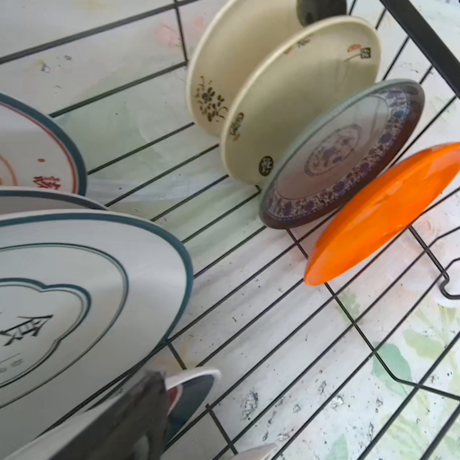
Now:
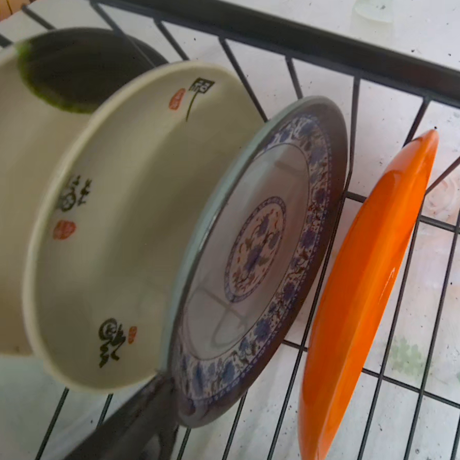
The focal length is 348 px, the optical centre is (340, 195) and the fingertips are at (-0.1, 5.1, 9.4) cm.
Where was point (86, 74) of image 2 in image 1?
[322, 3]
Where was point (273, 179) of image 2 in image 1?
[368, 119]
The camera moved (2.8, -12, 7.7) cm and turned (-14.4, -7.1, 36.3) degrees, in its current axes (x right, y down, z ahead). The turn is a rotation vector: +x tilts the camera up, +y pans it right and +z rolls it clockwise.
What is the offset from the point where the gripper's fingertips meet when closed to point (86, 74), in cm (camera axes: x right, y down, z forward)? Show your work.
In image 1: (322, 3)
Lens distortion: small, but non-square pixels can throw off triangulation
Depth ≈ 15.0 cm
Right of the camera ≈ -10.9 cm
Down from the camera ≈ -4.9 cm
From the fingertips = (right, down, depth) - fingertips = (-10.9, -4.9, 15.0) - (-0.1, 5.1, 9.4) = (-10.8, -10.0, 5.6) cm
Is that point where the fingertips would close? no
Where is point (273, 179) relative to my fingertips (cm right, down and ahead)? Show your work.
In image 1: (368, 119)
Lens distortion: small
Corrected for the turn = (368, 119) rotated by (14.4, 7.1, -36.3) degrees = (329, 8)
Parallax in y = 8 - 179 = -171 px
Pixels from centre = 8 - 195 = -187 px
Depth = (focal length · move down - pixels from centre · move ahead) / parallax = (348 · (-12) - (-187) · 7.7) / (-171) = (-4176 - (-1439.9)) / (-171) = -2736.1 / (-171) = 16.0 cm
Right of the camera = (x - centre x) · depth / focal length = (273 - 340) · 16.0 / 348 = -3.1 cm
Down from the camera = (y - centre y) · depth / focal length = (179 - 195) · 16.0 / 348 = -0.7 cm
From the fingertips = (right, down, depth) - fingertips = (-3.1, -0.7, 16.0) - (-0.1, 5.1, 9.4) = (-3.0, -5.8, 6.6) cm
Is that point where the fingertips would close? no
